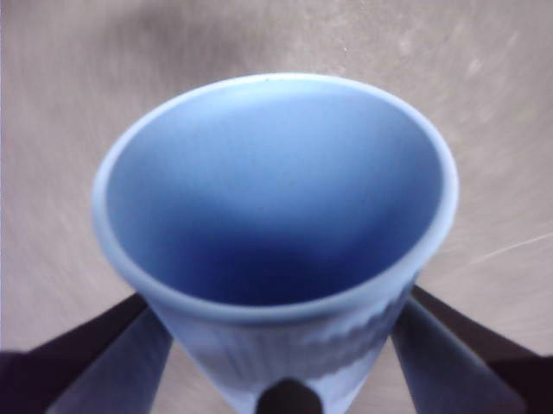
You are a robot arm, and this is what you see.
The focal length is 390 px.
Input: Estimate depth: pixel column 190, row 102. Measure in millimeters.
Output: 101mm
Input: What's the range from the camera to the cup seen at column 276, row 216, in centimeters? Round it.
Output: 13cm
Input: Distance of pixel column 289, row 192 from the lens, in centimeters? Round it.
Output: 13cm
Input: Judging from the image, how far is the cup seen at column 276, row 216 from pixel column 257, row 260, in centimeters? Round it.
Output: 2cm
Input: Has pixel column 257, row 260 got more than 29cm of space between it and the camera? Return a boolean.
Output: False
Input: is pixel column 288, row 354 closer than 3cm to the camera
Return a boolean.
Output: False
